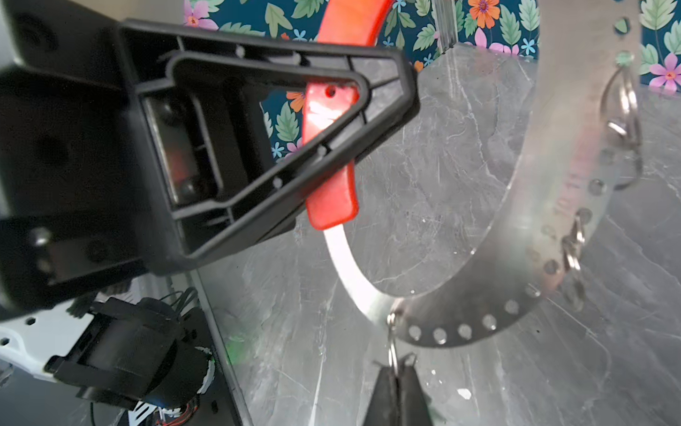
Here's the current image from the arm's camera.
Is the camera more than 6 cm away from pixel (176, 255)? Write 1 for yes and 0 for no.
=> 1
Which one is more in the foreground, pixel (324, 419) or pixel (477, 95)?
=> pixel (324, 419)
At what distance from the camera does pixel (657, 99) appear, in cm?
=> 39.8 cm
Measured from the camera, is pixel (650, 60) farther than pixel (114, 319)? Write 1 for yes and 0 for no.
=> 1
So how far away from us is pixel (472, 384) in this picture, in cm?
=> 30.2 cm
